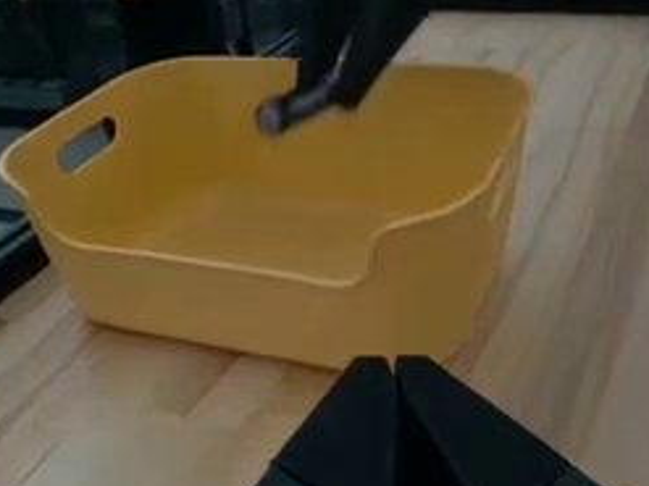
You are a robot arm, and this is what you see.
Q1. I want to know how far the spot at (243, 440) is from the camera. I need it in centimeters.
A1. Around 30.2 cm

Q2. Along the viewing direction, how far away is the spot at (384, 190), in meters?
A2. Around 0.419 m

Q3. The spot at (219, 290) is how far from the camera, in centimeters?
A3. Around 31.3 cm

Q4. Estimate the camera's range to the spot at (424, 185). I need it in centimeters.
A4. Around 40.9 cm

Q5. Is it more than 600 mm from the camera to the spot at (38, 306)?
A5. No

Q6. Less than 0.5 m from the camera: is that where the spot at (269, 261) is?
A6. Yes

